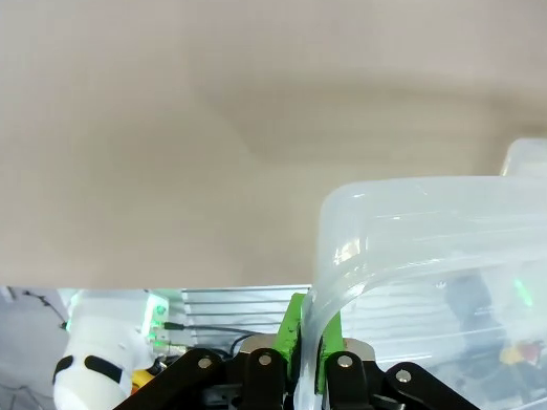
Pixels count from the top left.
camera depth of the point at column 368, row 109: 13.1 in
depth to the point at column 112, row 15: 10.9 in
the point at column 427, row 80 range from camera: 12.5 in
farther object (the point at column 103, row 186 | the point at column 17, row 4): the point at column 103, row 186
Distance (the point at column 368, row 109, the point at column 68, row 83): 10.9 in
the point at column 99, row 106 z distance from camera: 12.5 in
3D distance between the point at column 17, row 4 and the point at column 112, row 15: 4.1 in
